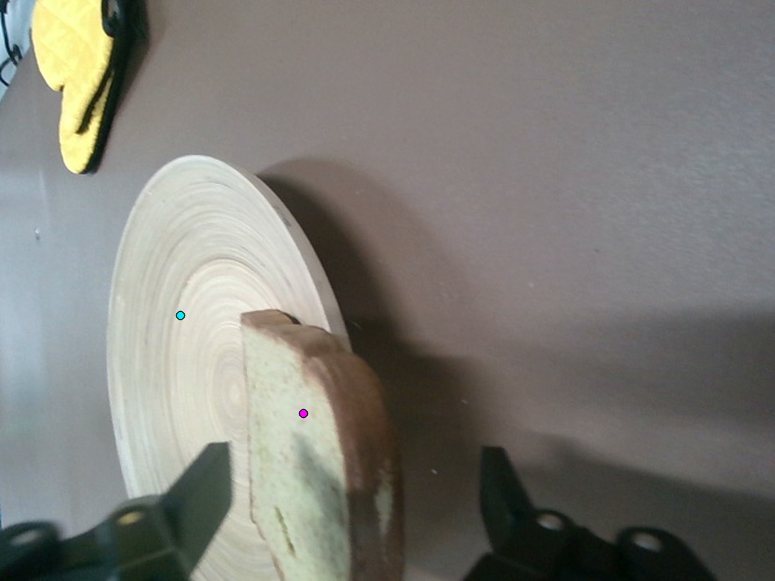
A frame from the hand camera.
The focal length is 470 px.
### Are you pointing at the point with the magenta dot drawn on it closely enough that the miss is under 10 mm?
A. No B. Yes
A. No

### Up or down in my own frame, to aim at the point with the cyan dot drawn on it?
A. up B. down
A. up

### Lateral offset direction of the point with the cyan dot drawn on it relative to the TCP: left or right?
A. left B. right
A. left

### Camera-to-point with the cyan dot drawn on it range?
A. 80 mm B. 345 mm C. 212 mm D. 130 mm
B. 345 mm

